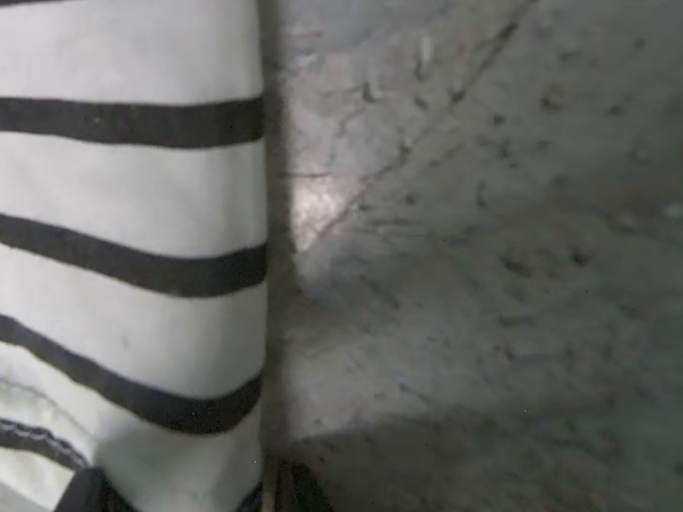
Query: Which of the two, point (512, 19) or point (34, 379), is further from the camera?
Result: Point (34, 379).
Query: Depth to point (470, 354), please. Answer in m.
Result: 0.082 meters.
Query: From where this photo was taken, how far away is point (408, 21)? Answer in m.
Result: 0.067 meters.
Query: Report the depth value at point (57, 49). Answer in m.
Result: 0.069 meters.
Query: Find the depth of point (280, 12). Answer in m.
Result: 0.070 meters.
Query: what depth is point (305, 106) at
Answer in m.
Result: 0.075 meters.
